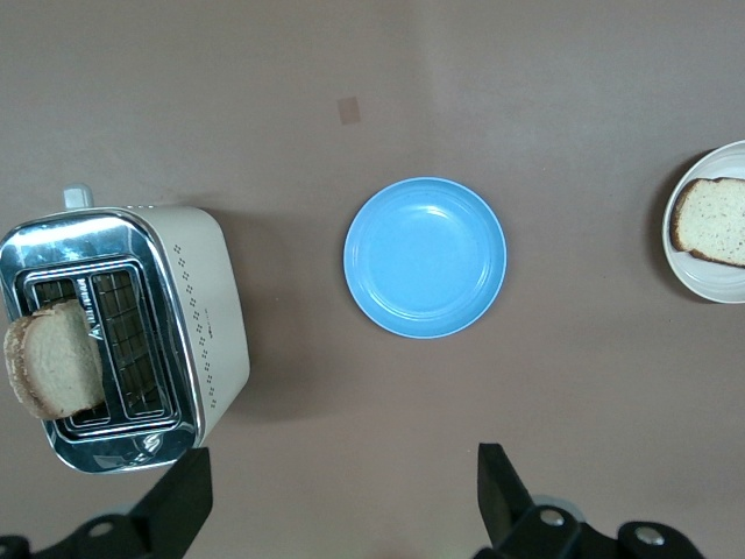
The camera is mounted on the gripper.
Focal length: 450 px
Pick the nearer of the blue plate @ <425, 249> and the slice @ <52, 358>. The slice
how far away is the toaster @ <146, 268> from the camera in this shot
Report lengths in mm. 394 mm
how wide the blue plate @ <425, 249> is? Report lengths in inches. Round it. 8 in
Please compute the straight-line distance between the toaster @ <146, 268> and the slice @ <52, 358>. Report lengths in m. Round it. 0.11 m
